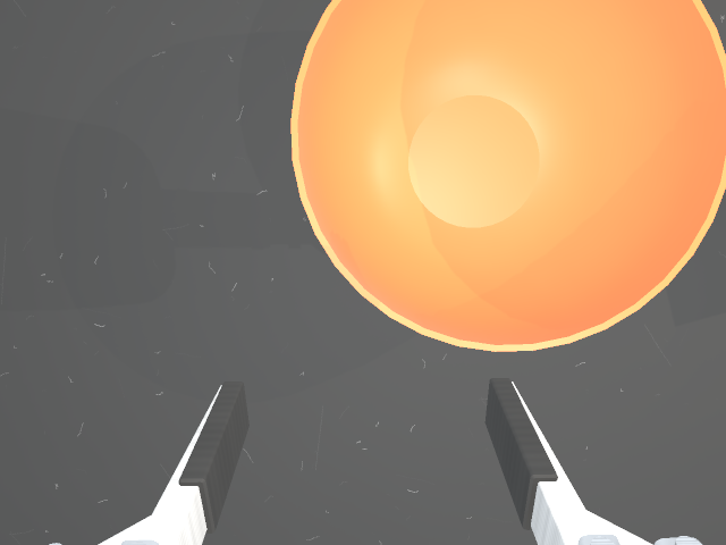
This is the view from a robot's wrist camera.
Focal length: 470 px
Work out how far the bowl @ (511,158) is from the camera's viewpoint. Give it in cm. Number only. 27.6
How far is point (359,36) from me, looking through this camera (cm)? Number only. 23.1
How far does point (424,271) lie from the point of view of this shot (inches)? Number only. 10.3
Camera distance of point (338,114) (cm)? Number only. 24.4
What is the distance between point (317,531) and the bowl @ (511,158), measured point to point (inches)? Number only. 10.2
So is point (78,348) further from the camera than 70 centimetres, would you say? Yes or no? No
